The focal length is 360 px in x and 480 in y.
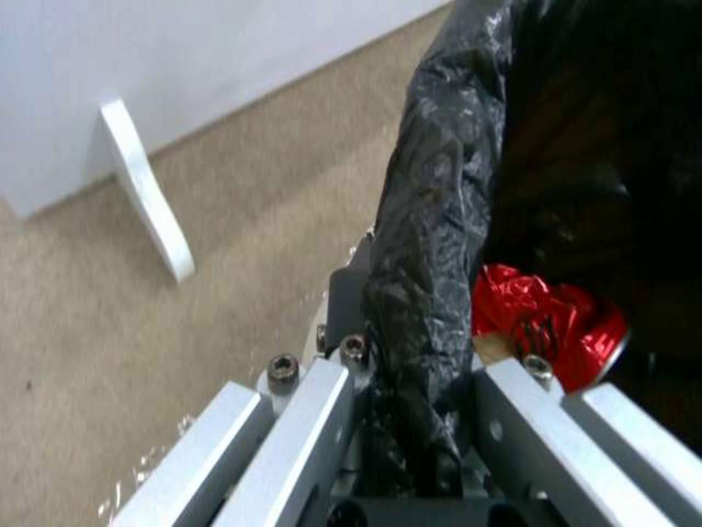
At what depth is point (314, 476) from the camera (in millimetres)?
72

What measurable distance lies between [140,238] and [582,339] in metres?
0.471

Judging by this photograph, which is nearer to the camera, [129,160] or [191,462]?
[191,462]

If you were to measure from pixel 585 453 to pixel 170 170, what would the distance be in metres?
0.535

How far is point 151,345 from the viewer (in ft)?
1.349

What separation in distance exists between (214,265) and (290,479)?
0.439m

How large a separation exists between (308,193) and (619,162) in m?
0.434

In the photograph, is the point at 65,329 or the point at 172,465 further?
the point at 65,329

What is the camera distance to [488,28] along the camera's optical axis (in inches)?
4.01

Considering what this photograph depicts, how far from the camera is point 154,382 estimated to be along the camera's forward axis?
399mm

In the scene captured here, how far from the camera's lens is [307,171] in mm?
571

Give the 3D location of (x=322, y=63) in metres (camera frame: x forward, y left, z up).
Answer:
(0.636, 0.050, 0.264)

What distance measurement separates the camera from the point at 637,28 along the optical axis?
0.139 meters

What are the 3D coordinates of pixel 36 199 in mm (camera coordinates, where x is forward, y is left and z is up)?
(393, 348, 51)

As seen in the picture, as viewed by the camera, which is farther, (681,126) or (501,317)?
(501,317)

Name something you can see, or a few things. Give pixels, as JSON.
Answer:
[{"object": "black bag", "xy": [431, 220]}]

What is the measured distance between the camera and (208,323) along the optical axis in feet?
1.444

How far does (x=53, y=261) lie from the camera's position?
0.408 metres
